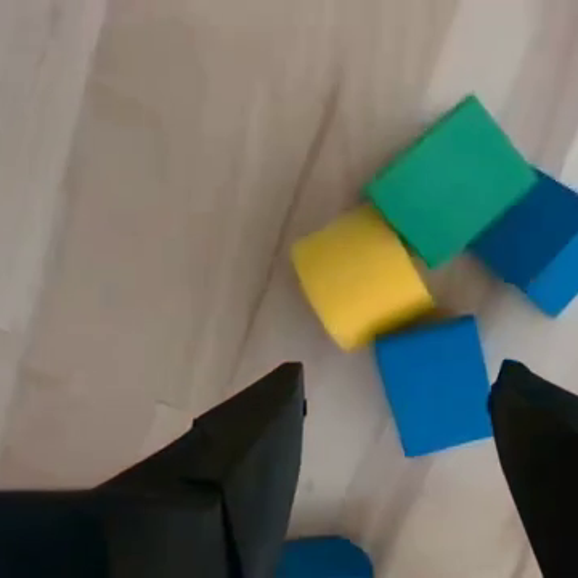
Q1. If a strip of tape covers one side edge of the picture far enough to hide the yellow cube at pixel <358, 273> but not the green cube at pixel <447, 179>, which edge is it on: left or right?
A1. left

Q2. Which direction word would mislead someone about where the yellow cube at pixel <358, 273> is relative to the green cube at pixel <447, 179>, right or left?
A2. right

